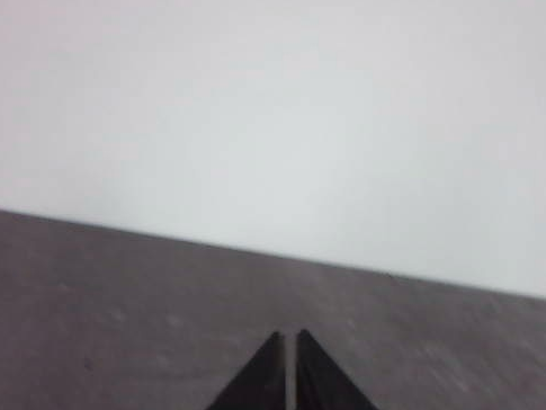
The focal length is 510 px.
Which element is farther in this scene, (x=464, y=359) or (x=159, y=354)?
(x=464, y=359)

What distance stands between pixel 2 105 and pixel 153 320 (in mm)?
332

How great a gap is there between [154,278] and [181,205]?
0.133 m

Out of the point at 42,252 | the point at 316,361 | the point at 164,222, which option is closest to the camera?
the point at 316,361

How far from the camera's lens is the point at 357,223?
0.883 m

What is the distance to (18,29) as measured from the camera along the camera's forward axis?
632mm

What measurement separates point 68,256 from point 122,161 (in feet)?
0.487

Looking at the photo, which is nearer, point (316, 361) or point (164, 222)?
point (316, 361)

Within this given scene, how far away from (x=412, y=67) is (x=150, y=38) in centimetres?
38.2

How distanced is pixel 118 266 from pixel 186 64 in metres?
0.286

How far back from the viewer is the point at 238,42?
2.292 ft

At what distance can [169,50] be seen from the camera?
0.683 metres

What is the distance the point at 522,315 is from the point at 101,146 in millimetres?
822

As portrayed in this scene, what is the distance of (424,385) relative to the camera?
68.6 centimetres

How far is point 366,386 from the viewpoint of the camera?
2.115 feet

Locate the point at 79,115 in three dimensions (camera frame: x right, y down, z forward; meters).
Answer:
(-0.254, -0.118, 0.690)

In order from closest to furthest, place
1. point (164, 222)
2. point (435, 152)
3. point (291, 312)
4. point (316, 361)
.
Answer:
1. point (316, 361)
2. point (291, 312)
3. point (164, 222)
4. point (435, 152)

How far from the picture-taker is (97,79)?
0.677 meters

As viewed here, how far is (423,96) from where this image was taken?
80.1cm

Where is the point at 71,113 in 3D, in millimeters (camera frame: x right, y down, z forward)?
(-263, -120, 687)

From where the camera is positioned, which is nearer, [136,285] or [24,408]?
[24,408]

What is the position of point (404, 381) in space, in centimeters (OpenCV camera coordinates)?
(17.8, 23.9, 68.0)

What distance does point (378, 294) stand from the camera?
2.835ft
